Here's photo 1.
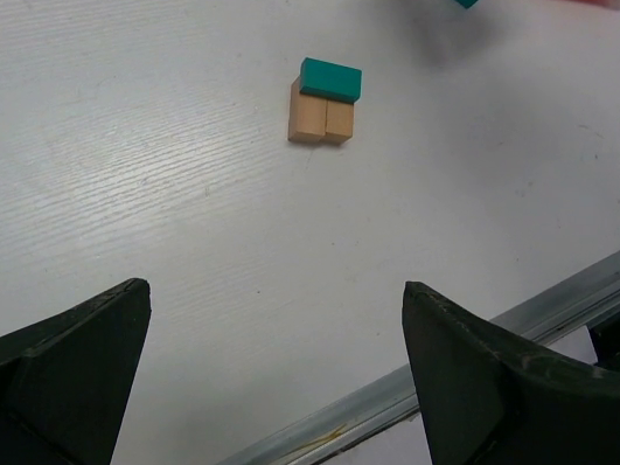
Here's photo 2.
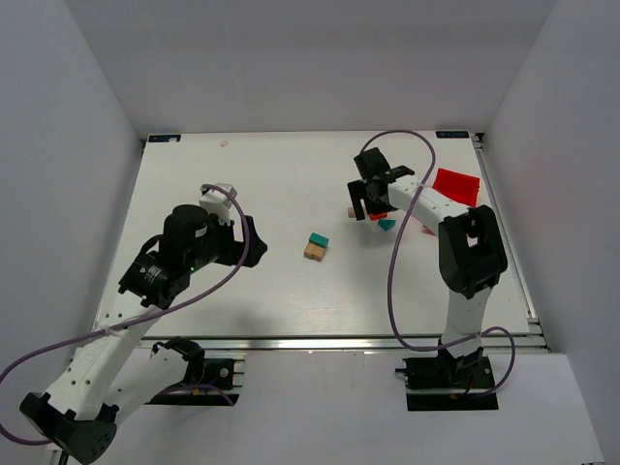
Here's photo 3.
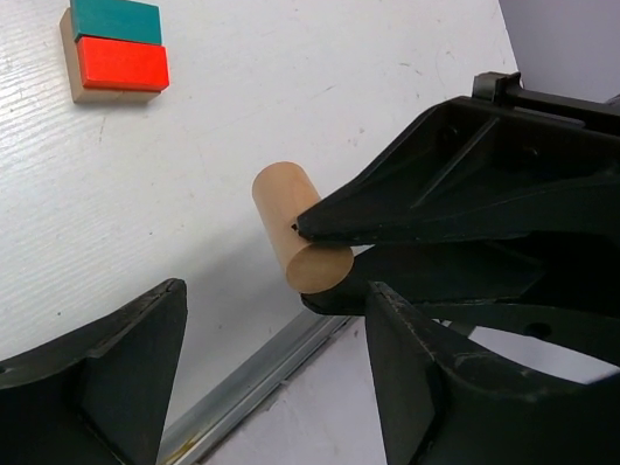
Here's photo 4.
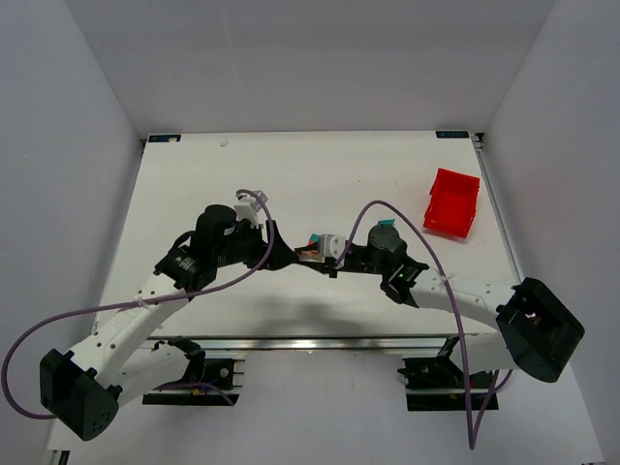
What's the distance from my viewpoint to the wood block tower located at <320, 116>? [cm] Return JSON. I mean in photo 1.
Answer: {"result_cm": 38.1}
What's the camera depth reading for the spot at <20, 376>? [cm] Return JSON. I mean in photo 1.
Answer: {"result_cm": 7.8}
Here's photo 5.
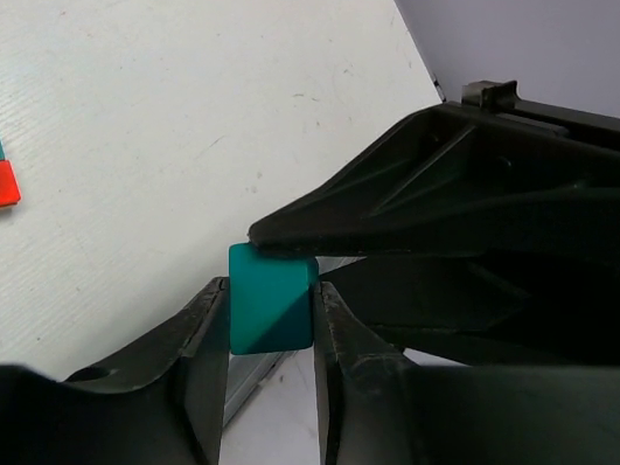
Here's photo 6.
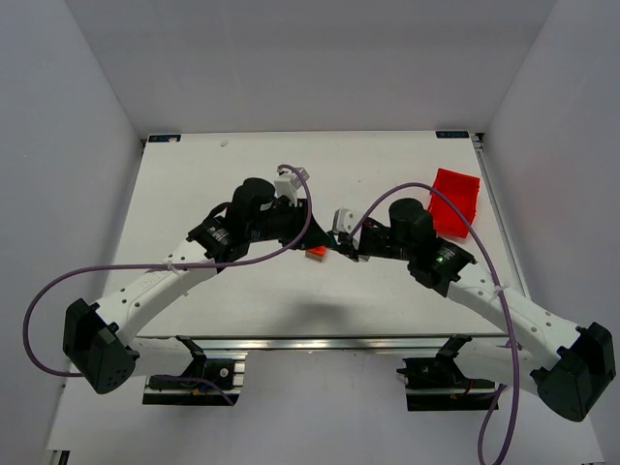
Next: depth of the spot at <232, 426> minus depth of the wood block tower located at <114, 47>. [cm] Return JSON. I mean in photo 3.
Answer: {"result_cm": 8.5}
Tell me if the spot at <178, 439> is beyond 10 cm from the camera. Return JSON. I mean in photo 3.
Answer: {"result": true}
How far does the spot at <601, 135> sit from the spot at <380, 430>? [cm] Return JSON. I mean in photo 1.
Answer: {"result_cm": 40.5}
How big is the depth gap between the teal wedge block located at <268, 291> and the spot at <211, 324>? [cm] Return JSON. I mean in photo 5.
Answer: {"result_cm": 4.0}
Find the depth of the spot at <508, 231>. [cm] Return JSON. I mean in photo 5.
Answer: {"result_cm": 12.0}
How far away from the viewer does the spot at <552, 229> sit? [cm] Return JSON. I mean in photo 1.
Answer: {"result_cm": 48.6}
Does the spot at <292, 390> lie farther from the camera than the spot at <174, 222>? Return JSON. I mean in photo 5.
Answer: {"result": true}
